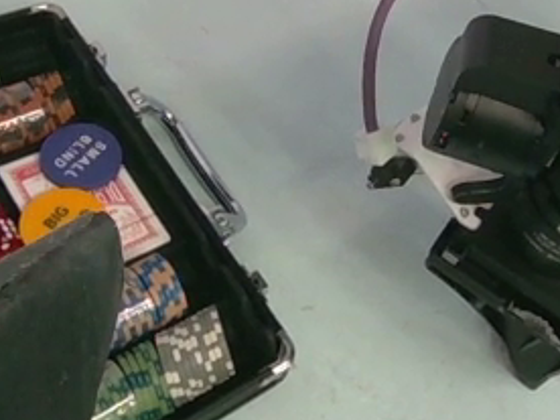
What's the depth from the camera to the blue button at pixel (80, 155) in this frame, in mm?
The camera is 543 mm from the blue button at pixel (80, 155).
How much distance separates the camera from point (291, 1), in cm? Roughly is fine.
It's roughly 69 cm from the lens.
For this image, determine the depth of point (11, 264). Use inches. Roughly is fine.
Roughly 5 in from the viewpoint.
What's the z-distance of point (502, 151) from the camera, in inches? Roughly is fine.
It's about 15 in away.
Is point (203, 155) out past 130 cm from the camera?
No.
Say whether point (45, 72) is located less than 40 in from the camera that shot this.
Yes.
